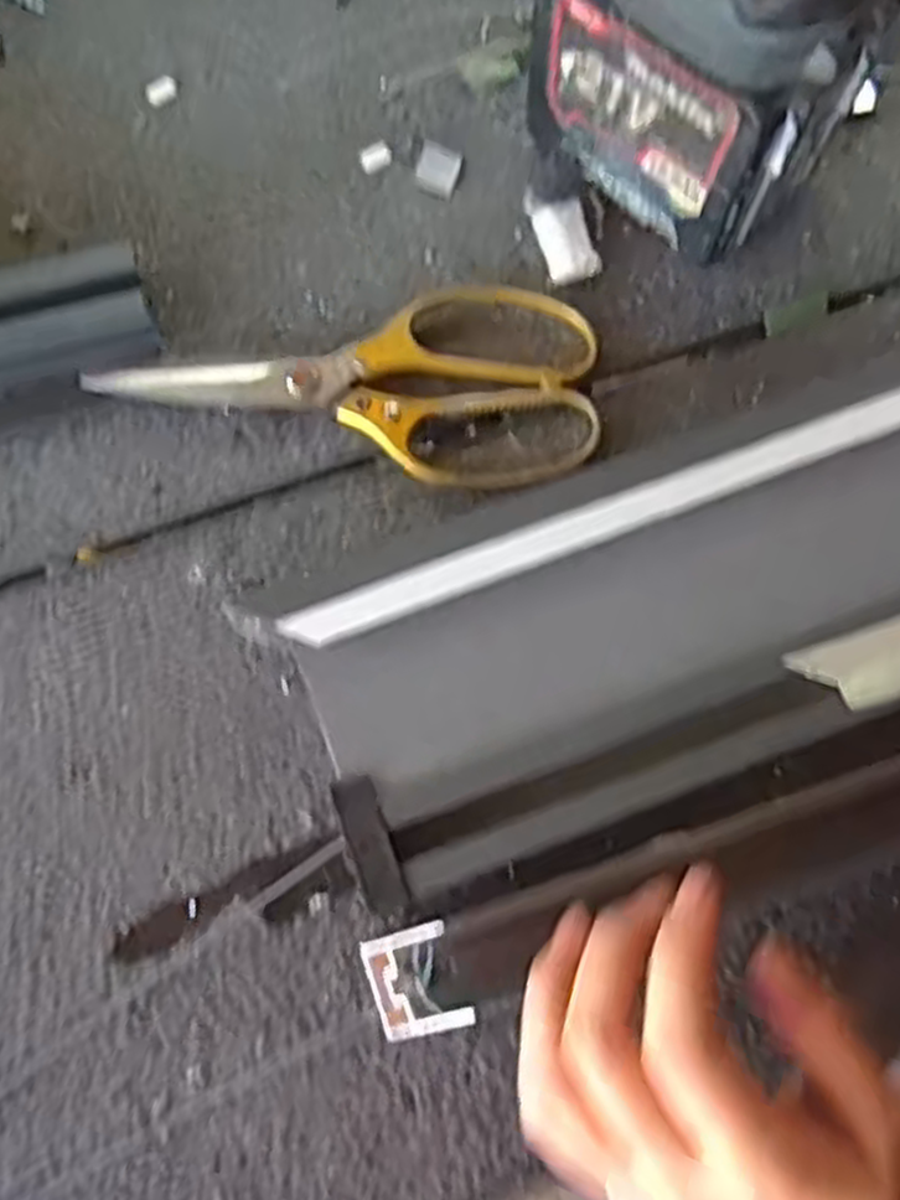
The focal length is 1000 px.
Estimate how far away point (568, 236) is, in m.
0.40
